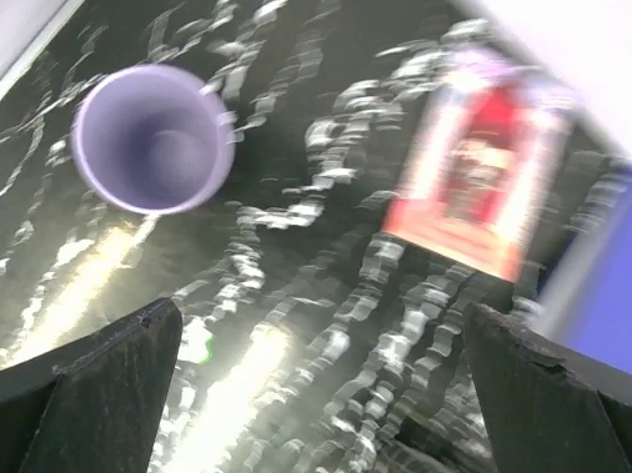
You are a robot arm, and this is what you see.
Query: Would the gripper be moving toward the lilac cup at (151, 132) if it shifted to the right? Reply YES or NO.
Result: NO
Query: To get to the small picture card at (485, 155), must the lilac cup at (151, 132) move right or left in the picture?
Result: right
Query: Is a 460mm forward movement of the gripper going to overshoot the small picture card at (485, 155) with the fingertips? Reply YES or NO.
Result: YES
